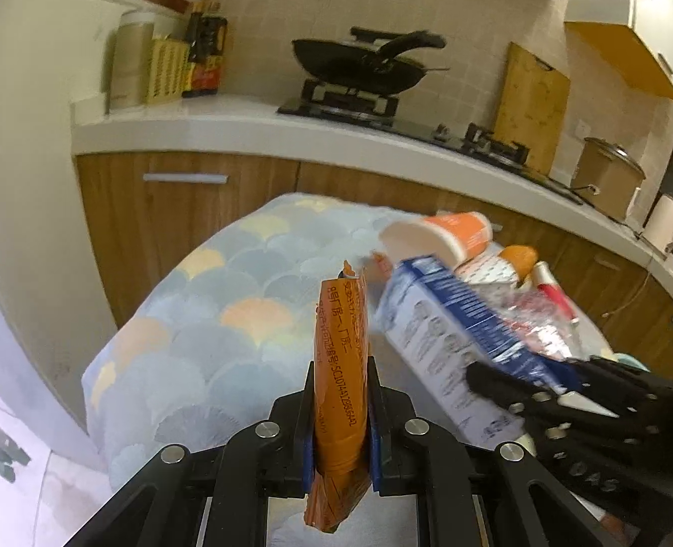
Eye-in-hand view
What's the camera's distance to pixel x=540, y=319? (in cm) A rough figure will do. Approx. 22 centimetres
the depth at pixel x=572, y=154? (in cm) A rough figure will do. Approx. 96 centimetres
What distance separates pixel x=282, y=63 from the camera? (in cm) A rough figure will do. Approx. 79 centimetres
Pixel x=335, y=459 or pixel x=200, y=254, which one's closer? Pixel x=335, y=459
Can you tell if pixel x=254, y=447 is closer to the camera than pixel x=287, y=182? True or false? True
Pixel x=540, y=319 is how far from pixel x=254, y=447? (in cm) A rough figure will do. Approx. 25 centimetres
